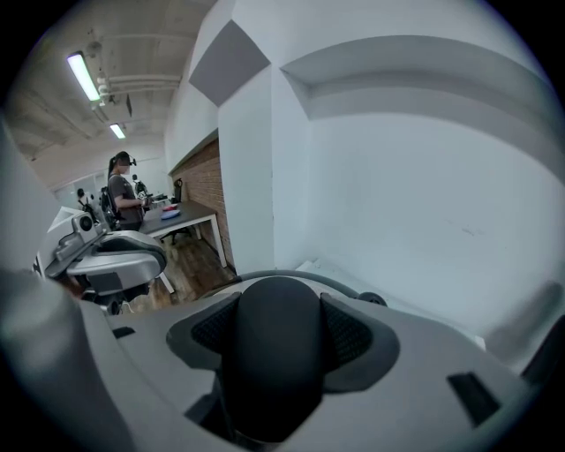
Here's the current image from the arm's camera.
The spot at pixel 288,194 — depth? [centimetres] It's roughly 44.9 centimetres from the lens.
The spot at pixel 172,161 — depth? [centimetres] The camera is 191.4 centimetres from the spot at pixel 172,161.
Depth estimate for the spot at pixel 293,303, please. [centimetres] It's about 9.3 centimetres away.
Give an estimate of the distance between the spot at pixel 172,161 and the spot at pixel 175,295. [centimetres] I get 228.5 centimetres.
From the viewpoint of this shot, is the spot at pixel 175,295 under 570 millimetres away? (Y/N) N
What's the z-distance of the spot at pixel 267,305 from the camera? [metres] Depth: 0.093 metres.
